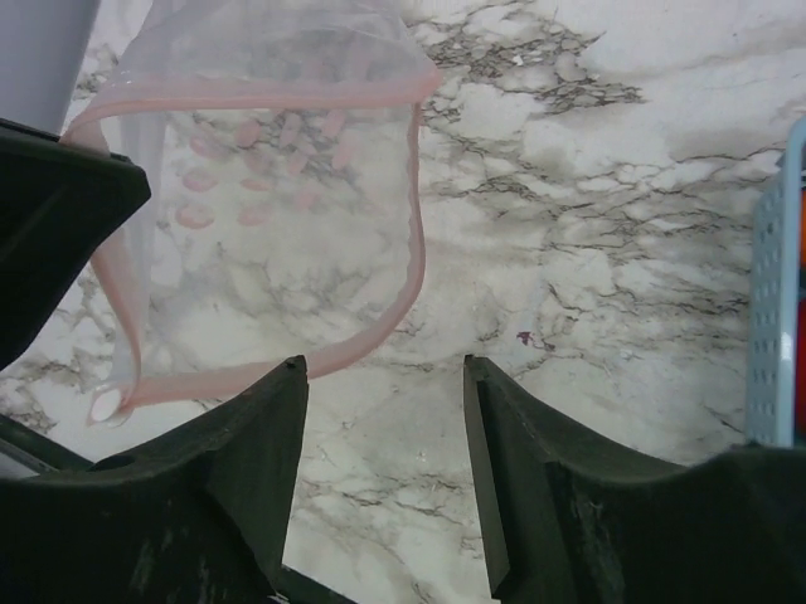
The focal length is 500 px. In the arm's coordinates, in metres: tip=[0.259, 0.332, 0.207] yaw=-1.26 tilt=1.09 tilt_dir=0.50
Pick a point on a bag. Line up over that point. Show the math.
Bag: at (323, 175)
Where the gripper would land: (502, 384)
Error right in the image ≈ -0.132 m
Error up in the image ≈ 0.167 m
Image right, in the arm's axes = (cos(yaw), sin(yaw)) = (cos(-1.26), sin(-1.26)) = (0.306, -0.952)
Image up, in the arm's axes = (-sin(yaw), cos(yaw)) = (0.952, 0.306)
Move = error right * image right + error up * image up = -0.132 * (0.306, -0.952) + 0.167 * (0.952, 0.306) = (0.119, 0.177) m
Goal = tip + move = (0.259, 0.332) + (0.119, 0.177) = (0.378, 0.509) m
Length of the move = sqrt(0.119^2 + 0.177^2) = 0.213 m
Lined up already (within 0.02 m)? 0.213 >= 0.02, so no
